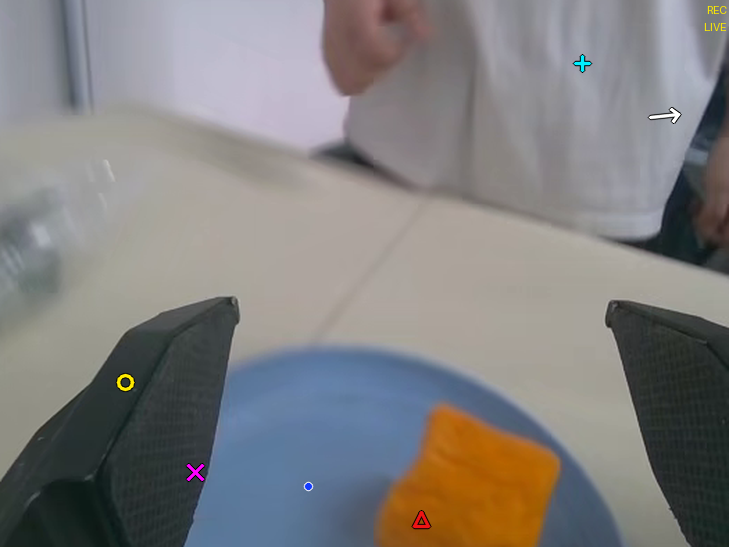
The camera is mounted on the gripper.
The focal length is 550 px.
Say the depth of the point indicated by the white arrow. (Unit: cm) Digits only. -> 49.5
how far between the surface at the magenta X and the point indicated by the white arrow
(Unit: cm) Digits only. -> 54.7
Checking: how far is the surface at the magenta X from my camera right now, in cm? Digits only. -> 8.1
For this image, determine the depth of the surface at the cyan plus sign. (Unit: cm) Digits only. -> 48.0
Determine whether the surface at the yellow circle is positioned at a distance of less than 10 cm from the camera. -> yep
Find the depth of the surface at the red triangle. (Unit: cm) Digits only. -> 17.7
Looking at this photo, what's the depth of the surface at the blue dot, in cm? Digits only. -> 21.7
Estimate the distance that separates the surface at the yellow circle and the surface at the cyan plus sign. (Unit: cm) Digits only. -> 50.9
